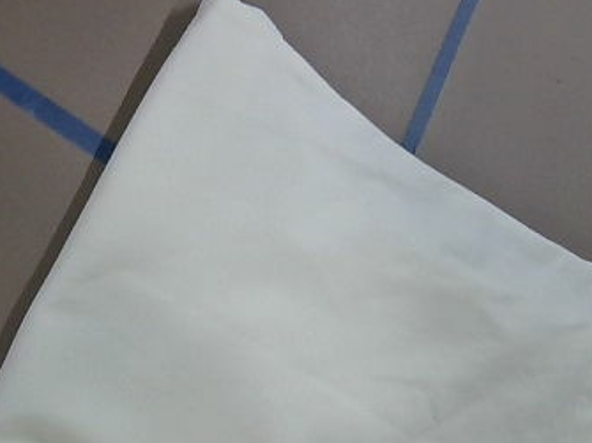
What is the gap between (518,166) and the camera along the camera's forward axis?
1.501 feet

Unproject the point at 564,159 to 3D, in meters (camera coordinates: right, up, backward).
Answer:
(0.152, 0.035, -0.476)

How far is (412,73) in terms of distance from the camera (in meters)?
0.428

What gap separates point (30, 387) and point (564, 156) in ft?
1.050

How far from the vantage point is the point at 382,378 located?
38.8cm

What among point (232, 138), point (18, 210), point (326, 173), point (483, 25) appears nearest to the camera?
point (18, 210)

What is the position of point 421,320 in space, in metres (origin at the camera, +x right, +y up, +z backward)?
(0.061, -0.048, -0.405)

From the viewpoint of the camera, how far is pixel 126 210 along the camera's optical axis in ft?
1.102

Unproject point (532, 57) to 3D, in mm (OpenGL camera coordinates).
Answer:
(134, 94, -476)

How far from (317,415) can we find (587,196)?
0.718 feet

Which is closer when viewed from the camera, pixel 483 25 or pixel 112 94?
pixel 112 94

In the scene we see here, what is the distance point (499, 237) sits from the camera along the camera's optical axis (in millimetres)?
439

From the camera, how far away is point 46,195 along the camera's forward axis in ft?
1.057

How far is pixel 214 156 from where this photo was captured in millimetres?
361

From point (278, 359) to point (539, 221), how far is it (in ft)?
0.595

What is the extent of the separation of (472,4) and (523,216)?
4.71 inches

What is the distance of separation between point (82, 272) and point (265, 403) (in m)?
0.098

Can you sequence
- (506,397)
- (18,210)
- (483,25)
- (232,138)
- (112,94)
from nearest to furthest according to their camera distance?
(18,210), (112,94), (232,138), (506,397), (483,25)

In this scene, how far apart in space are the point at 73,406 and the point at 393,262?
0.167m

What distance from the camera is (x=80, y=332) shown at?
12.62 inches

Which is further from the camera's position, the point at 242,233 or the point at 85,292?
the point at 242,233

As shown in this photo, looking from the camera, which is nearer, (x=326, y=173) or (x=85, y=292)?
(x=85, y=292)

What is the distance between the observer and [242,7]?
0.380 meters
